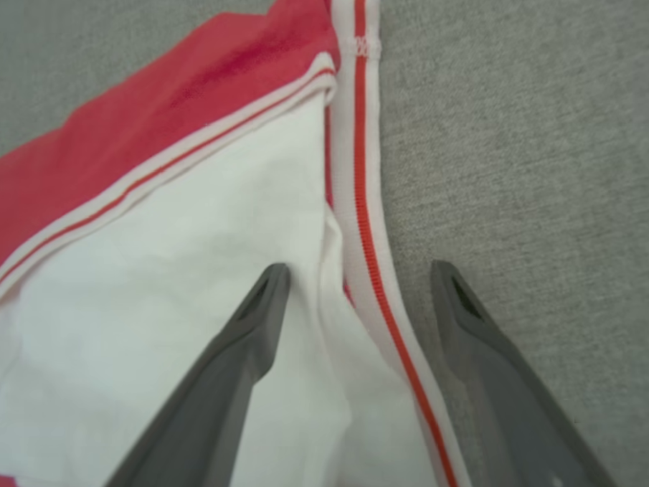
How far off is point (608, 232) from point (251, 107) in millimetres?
110

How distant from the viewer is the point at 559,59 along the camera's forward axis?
0.10 m

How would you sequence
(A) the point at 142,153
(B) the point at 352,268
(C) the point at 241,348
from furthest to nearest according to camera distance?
(A) the point at 142,153 → (B) the point at 352,268 → (C) the point at 241,348

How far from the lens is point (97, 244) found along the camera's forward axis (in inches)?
5.09

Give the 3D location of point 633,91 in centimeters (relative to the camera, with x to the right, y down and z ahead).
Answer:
(8.3, -4.1, 8.8)

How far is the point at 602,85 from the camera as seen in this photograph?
0.298 ft

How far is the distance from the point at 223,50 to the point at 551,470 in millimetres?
138

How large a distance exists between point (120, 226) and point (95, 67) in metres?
0.08

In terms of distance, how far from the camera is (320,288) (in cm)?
10.3

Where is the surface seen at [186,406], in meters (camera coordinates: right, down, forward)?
(-0.024, 0.029, 0.063)

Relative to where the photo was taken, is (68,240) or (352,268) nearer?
(352,268)

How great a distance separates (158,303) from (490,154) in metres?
0.12

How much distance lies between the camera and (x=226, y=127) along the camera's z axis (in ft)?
0.39

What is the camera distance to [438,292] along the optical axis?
9.2 centimetres

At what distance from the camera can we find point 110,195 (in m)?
0.13

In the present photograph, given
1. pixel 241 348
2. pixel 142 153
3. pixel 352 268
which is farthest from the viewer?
pixel 142 153

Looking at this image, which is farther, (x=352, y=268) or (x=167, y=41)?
(x=167, y=41)

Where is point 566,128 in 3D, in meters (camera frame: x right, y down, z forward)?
(0.067, -0.032, 0.093)

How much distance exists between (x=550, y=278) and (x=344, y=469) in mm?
78

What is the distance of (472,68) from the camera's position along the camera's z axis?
103 mm

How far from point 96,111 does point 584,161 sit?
171mm

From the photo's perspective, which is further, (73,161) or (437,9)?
(73,161)

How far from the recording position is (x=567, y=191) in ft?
0.30
